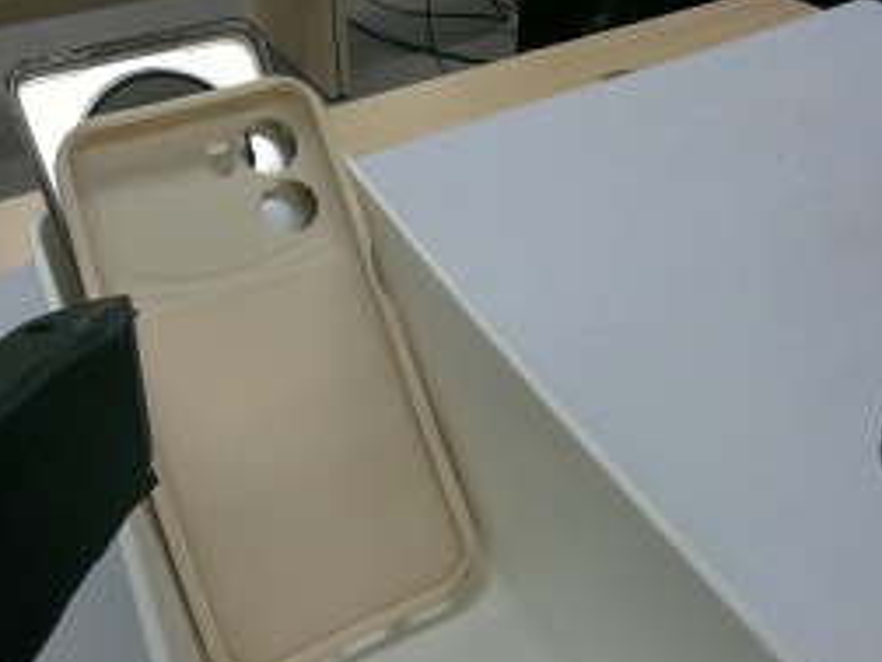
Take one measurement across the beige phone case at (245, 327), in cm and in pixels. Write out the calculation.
Physical size: about 16.8 cm
Endpoints: (166, 102), (356, 640)
Size in the image = sqrt((356 - 166)^2 + (640 - 102)^2) = 571 px
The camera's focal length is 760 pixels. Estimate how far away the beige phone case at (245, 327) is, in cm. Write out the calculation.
Depth = focal length * physical size / size in the image = 760 * 16.8 / 571 = 22.4 cm
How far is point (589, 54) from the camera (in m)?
0.589
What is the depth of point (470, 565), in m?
0.229
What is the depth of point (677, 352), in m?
0.320
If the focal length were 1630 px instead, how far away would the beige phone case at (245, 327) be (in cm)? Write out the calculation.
Depth = focal length * physical size / size in the image = 1630 * 16.8 / 571 = 48.0 cm
